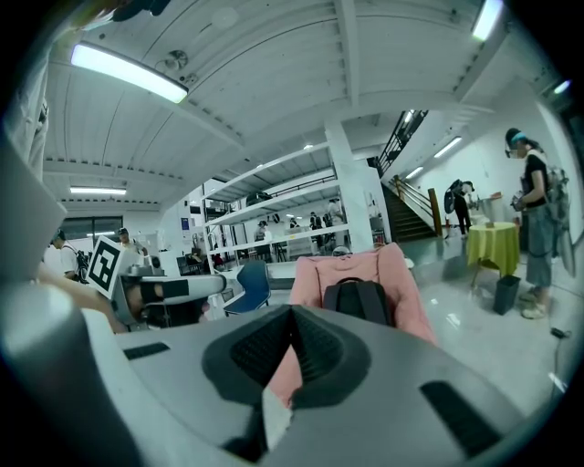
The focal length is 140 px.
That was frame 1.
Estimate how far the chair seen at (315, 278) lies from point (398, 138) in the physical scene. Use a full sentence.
The straight-line distance between point (398, 138) and the chair seen at (315, 278) is 19.6 feet.
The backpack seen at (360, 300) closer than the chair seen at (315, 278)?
yes
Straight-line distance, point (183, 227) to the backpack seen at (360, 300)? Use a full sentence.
Measured point to point, point (183, 227) and the backpack seen at (360, 300) are 19.0 feet apart.
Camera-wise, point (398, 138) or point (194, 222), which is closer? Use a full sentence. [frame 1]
In the depth comparison of point (398, 138) and point (194, 222), the closer one is point (398, 138).
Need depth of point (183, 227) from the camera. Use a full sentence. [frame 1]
Point (183, 227) lies at roughly 14.1 feet from the camera.
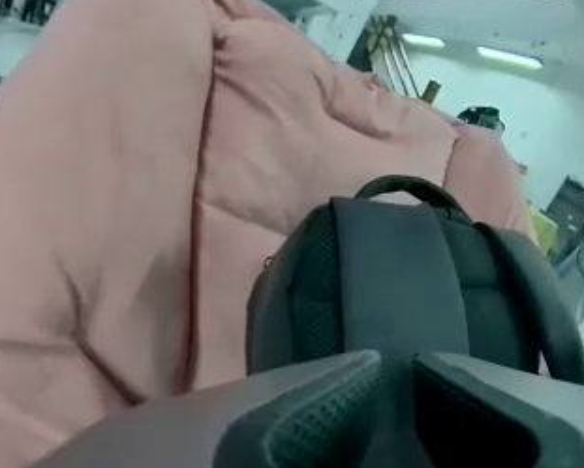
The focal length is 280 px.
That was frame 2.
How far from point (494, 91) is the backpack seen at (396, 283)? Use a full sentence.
The backpack seen at (396, 283) and point (494, 91) sit about 15.8 feet from each other.
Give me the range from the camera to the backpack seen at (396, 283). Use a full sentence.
Measured from the camera, the backpack seen at (396, 283) is 0.5 feet away.
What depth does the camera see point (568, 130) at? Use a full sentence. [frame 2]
The z-distance from the camera to point (568, 130) is 7.7 feet.
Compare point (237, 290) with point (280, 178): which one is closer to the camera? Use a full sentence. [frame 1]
Of point (237, 290) and point (280, 178), the camera is closer to point (280, 178).
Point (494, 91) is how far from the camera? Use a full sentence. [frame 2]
The z-distance from the camera to point (494, 91) is 10.6 feet.
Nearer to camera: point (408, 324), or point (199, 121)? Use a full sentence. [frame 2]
In the comparison between point (408, 324) and point (199, 121), the closer to the camera is point (408, 324).
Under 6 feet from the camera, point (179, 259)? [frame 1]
no
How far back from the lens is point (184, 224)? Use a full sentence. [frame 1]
From where the picture was taken, point (184, 224) is about 14.2 feet away.
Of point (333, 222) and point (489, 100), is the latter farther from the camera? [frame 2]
yes
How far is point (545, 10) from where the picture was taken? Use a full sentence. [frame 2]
The distance from the camera to point (545, 10) is 5.8 feet.
